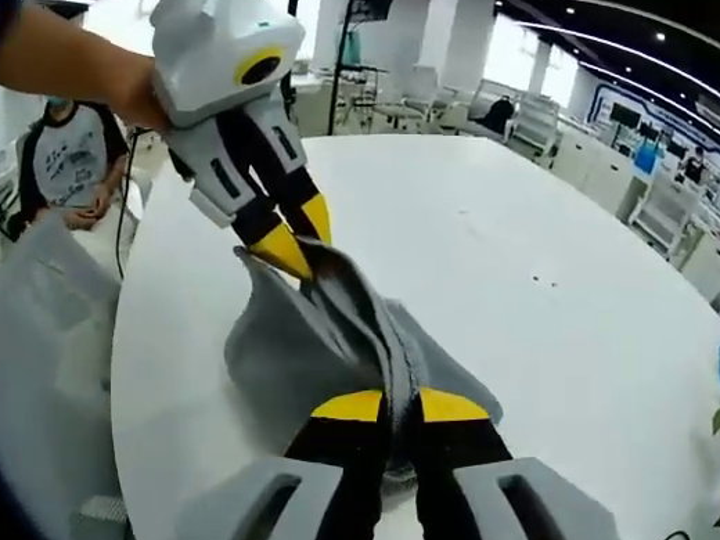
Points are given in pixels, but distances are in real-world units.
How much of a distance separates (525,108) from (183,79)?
3.05m

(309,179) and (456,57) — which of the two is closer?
(309,179)

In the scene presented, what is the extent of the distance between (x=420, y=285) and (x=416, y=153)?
0.53 metres

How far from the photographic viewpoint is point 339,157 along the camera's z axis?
0.69 meters

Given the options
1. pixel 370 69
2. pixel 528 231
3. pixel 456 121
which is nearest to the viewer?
pixel 528 231

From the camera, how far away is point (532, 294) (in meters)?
0.38

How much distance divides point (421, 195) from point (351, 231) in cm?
20.1

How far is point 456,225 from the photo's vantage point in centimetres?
49.6

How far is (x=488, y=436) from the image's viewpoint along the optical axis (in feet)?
0.23

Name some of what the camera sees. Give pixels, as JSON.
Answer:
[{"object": "towel", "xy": [297, 352]}]

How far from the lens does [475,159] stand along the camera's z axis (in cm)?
79.3

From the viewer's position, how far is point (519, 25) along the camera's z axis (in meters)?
3.62

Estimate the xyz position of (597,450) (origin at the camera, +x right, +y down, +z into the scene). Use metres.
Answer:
(0.250, 0.205, 0.192)

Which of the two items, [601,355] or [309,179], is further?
[601,355]

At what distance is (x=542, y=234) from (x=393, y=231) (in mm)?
316

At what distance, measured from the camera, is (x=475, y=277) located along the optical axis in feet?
1.30

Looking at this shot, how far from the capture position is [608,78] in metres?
3.90

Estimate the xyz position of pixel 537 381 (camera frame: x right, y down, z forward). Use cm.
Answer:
(19.7, 12.9, 26.9)
